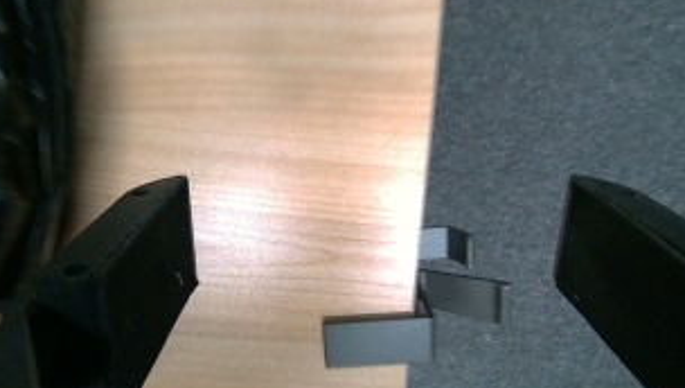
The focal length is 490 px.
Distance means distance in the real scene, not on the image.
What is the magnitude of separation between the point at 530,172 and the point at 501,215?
86 mm

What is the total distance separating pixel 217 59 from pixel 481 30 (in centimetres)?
66.4

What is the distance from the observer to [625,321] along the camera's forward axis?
3.24 inches

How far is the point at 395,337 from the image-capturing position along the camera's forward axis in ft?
0.662

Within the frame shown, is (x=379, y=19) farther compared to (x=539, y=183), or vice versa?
(x=539, y=183)

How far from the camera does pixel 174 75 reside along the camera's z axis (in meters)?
0.175

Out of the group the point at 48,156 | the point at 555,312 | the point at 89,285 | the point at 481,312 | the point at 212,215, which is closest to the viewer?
the point at 89,285

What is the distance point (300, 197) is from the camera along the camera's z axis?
0.616ft

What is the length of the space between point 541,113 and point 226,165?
71.6 centimetres

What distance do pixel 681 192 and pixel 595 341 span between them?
0.991 feet

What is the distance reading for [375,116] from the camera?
180 mm

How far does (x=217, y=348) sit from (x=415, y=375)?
0.795 meters

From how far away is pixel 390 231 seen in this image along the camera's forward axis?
0.192 metres

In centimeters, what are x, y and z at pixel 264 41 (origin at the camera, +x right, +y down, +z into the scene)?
(-2.8, -5.5, 17.2)

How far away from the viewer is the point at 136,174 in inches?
7.27

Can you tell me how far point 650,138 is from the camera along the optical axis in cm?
80.3

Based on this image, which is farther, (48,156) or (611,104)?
(611,104)

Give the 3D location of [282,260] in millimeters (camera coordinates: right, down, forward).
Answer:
(-24, 26, 195)

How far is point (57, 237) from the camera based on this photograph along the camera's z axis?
0.590 feet

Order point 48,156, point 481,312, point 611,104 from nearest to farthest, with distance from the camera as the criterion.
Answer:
1. point 48,156
2. point 481,312
3. point 611,104

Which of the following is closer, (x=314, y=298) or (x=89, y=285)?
(x=89, y=285)

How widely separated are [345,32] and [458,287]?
133 millimetres

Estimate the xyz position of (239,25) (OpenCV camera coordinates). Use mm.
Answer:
(-36, -60, 170)
